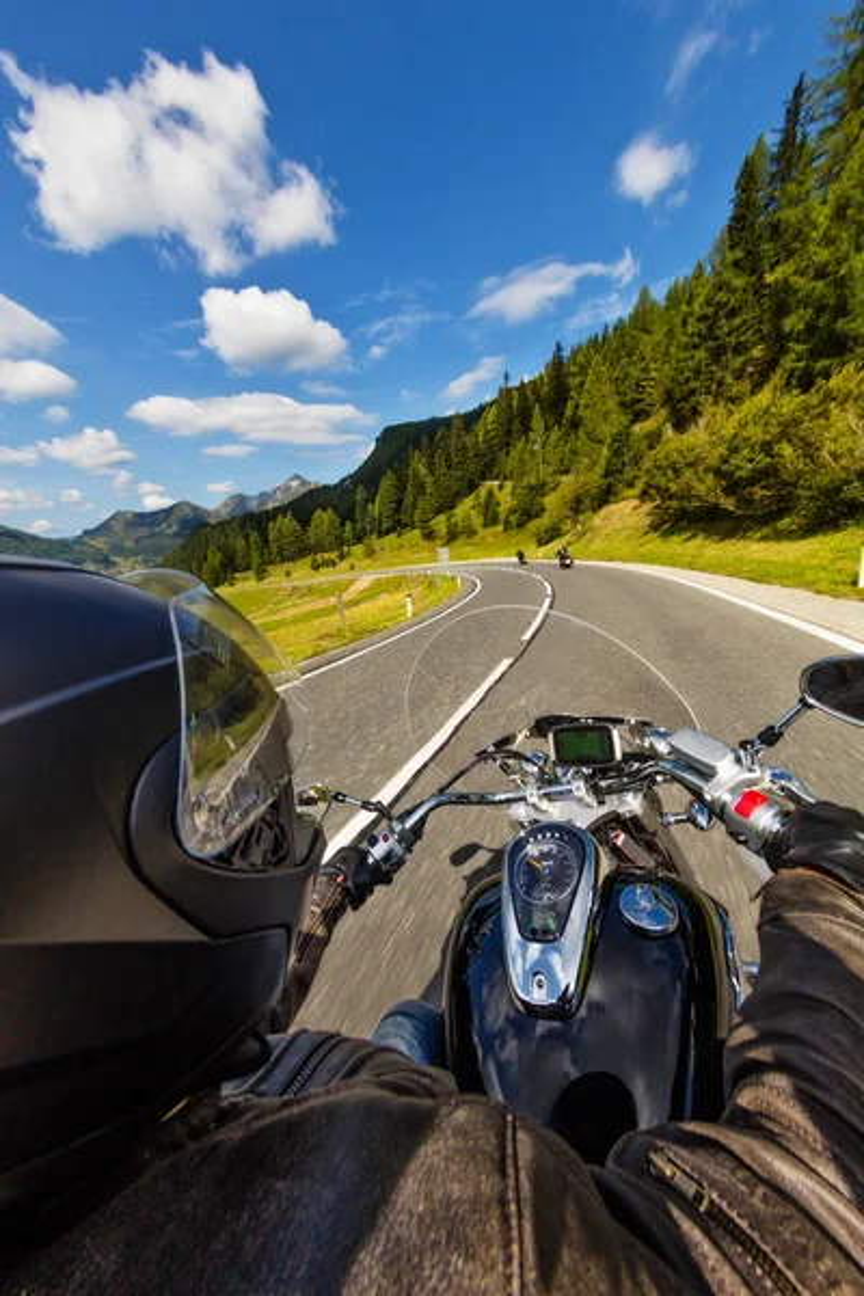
Prompt: How broad is the fuel tank seen at (610,1027)?
Response: 340 mm

Prompt: camera to the fuel tank seen at (610,1027) distance pls
Response: 738 mm

